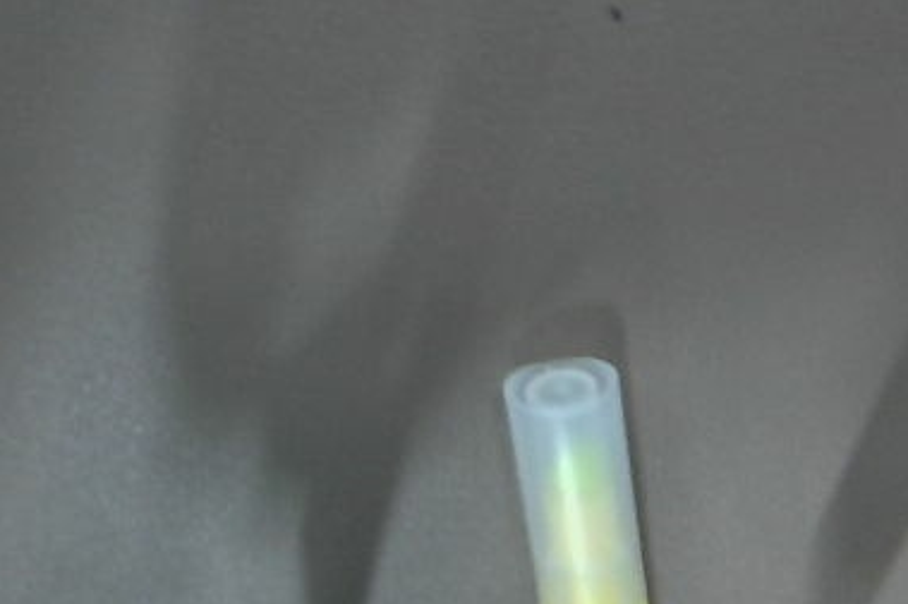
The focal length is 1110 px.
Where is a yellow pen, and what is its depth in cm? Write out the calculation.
Location: (566, 401)
Edges: (535, 570), (639, 556)
Apparent span = sqrt((639 - 535)^2 + (570 - 556)^2) = 105 px
True span: about 1.5 cm
Depth = focal length * true span / apparent span = 1110 * 1.5 / 105 = 15.9 cm
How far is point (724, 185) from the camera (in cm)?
14.7
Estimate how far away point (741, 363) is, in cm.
15.4
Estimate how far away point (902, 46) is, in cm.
14.1
